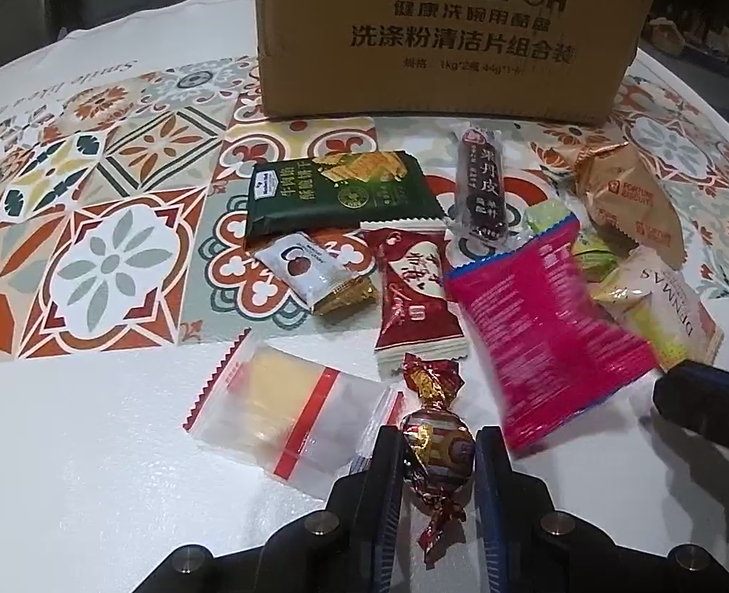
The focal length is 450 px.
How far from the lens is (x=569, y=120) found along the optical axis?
0.867 ft

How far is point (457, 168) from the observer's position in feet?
0.696

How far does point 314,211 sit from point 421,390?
0.094 metres

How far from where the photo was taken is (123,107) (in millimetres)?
291

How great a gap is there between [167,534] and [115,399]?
0.055 m

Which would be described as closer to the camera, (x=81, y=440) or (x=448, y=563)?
(x=448, y=563)

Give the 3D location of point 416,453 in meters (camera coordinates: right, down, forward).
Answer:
(0.013, 0.043, 0.115)

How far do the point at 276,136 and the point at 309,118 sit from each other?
0.026 metres

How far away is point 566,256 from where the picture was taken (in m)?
0.136

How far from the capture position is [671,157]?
25.8 centimetres

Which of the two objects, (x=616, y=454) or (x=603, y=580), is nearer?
(x=603, y=580)

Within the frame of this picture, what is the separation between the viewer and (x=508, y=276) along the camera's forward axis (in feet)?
0.490

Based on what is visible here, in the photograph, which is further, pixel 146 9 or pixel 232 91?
pixel 146 9

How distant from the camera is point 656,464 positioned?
0.418ft

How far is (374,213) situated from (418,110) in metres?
0.107

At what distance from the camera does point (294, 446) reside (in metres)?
0.129

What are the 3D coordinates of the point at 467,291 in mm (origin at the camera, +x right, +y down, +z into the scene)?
(38, -2, 161)

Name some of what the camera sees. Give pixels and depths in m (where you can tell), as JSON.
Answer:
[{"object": "cardboard box", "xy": [459, 3], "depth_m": 0.198}, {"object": "foil-wrapped candy", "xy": [437, 449], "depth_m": 0.114}, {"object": "clear sachet", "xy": [293, 408]}, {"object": "pink packet", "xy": [546, 336], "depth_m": 0.135}, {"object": "bench", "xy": [47, 560]}]
